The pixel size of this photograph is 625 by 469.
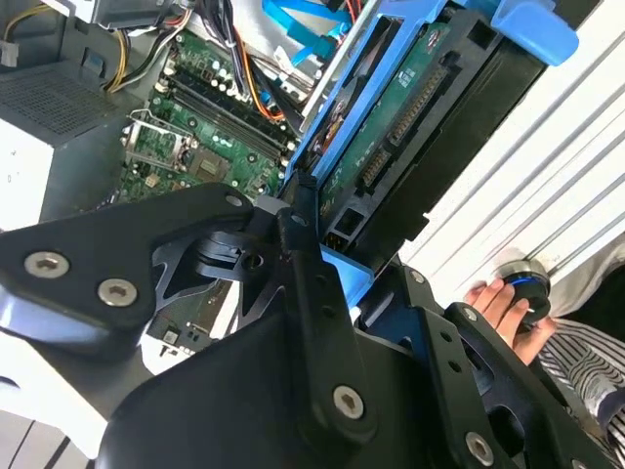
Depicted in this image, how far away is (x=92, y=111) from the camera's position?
366 mm

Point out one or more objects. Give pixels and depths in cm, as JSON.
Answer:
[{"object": "round blue-ringed knob", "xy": [522, 278], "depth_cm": 47.2}]

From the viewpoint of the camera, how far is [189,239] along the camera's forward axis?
97 mm

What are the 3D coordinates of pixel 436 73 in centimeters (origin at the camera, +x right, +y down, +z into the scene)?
(3.4, -4.3, 10.5)

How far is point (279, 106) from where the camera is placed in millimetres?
343

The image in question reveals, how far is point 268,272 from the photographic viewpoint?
0.11 m

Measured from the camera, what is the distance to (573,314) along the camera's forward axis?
747 mm

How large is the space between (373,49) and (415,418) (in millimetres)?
152

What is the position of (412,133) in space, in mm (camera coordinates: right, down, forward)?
(29, -29, 112)

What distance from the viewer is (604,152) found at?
0.41 m

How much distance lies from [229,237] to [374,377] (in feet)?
0.18

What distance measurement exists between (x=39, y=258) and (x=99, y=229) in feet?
0.05

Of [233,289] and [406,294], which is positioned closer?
[406,294]

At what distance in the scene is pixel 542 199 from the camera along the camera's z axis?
0.44m

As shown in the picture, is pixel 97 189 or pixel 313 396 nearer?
pixel 313 396

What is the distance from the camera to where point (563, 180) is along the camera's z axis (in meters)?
0.43

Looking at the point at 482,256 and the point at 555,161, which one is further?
the point at 482,256

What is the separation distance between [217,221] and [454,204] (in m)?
0.41
